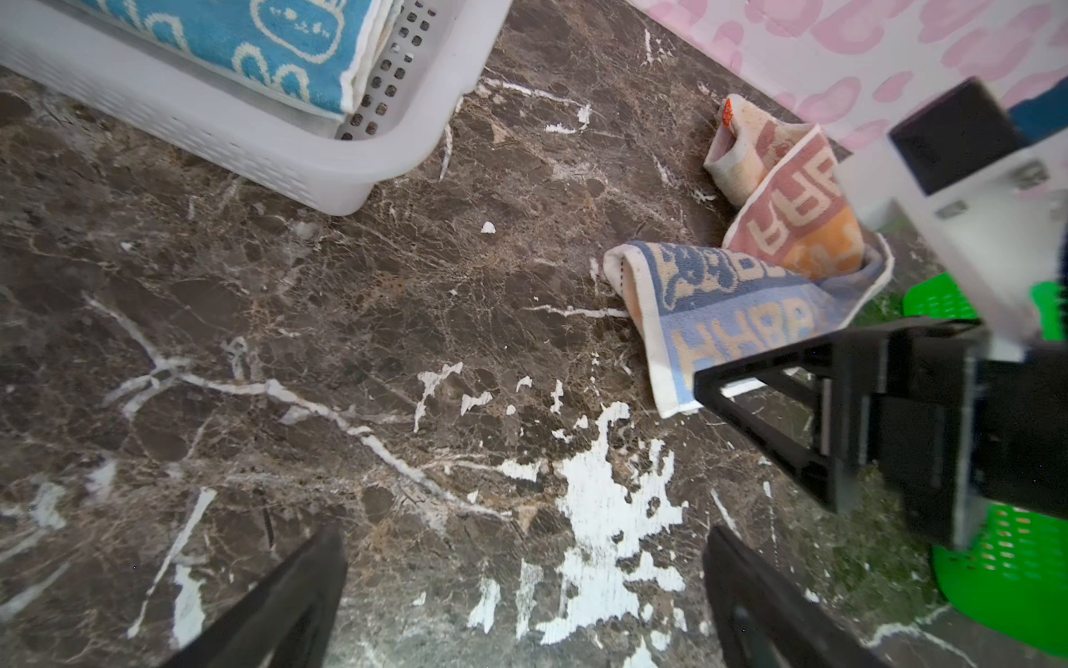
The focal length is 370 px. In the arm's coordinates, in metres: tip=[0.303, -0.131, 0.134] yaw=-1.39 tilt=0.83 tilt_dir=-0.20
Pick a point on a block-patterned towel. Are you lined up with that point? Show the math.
Block-patterned towel: pixel (746, 312)
Going straight down, the gripper lands at: (429, 498)
Gap right in the image ≈ 0.231 m
Gap up in the image ≈ 0.119 m
Image right, in the arm's axes = (cos(yaw), sin(yaw)) = (cos(-1.39), sin(-1.39)) = (0.180, -0.984)
Image up, in the arm's axes = (-sin(yaw), cos(yaw)) = (0.984, 0.180)
Move = gap right × image right + gap up × image up = 0.231 × (0.180, -0.984) + 0.119 × (0.984, 0.180) = (0.159, -0.206) m
Target = tip + move = (0.303, -0.131) + (0.159, -0.206) = (0.462, -0.337) m
Distance to move = √(0.159² + (-0.206)²) = 0.260 m
Lined up (within 0.02 m)? 0.260 ≥ 0.02, so no
